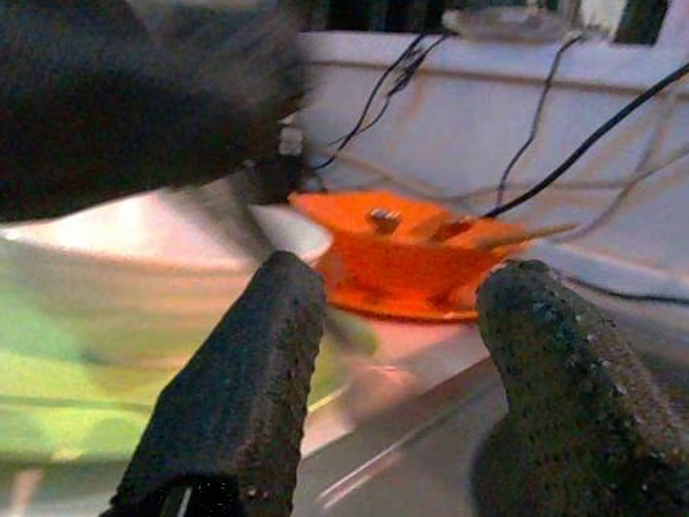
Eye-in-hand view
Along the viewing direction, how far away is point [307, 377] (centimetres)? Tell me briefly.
The depth is 8.0 cm.
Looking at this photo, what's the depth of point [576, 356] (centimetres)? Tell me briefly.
About 7.0 cm.
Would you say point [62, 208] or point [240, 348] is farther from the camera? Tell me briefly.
Probably point [62, 208].
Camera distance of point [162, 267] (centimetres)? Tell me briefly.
That's 20.1 cm.
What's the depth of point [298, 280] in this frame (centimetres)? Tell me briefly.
I'd say 9.3 cm.
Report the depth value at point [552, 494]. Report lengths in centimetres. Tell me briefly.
I'd say 7.2 cm.
